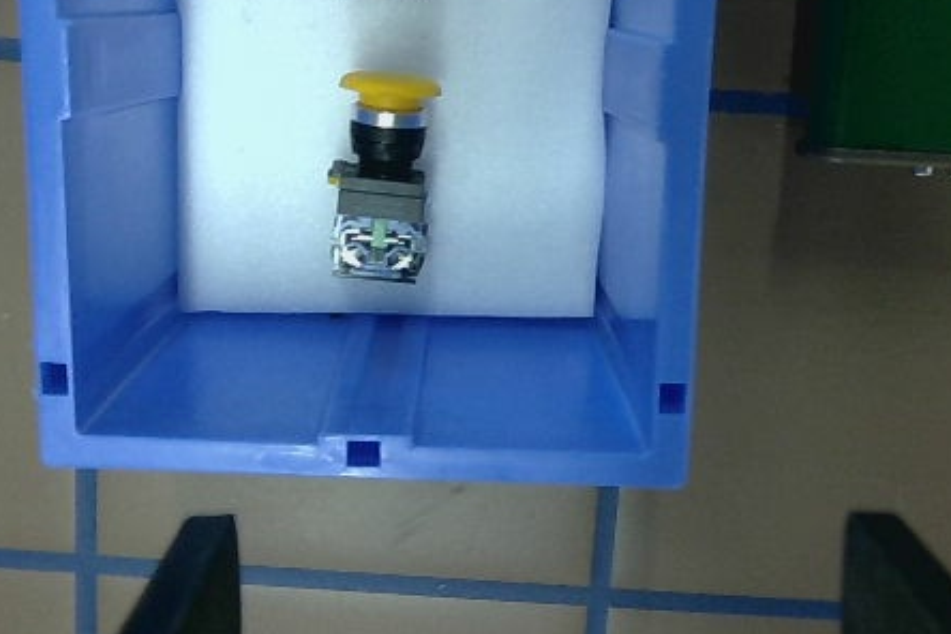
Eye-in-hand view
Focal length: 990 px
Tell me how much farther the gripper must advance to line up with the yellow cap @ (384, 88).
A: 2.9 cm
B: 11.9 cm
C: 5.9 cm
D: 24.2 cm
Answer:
D
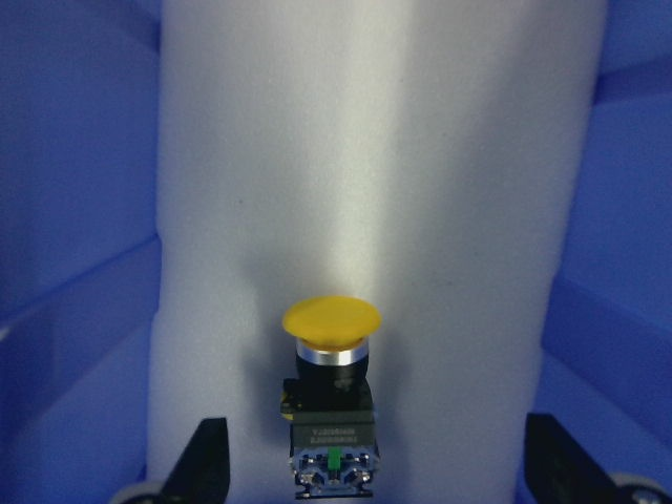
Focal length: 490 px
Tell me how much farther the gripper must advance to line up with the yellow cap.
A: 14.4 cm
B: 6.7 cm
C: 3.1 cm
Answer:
C
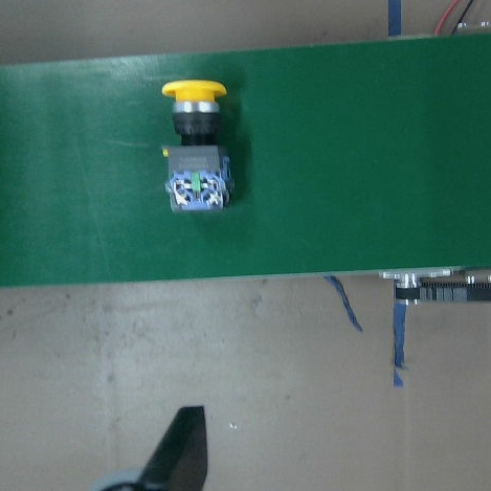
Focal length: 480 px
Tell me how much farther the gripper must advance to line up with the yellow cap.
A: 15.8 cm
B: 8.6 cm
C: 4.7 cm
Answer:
A
